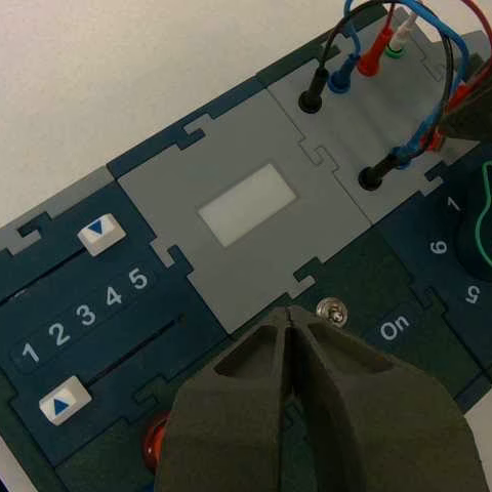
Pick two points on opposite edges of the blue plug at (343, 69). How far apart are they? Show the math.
Real size ≈ 2.2 cm
Edges: (336, 92), (348, 56)
Apparent size = √((348 - 336)² + (92 - 56)²) = 38 px
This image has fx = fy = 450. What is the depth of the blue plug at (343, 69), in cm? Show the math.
Distance from the camera = focal length × real size / apparent size = 450 × 2.2 / 38 = 26.1 cm
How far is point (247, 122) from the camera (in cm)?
24.7
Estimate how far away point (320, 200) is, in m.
0.245
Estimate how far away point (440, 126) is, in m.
0.240
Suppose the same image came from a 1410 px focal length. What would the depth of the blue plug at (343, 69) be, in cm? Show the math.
Distance from the camera = focal length × real size / apparent size = 1410 × 2.2 / 38 = 81.6 cm
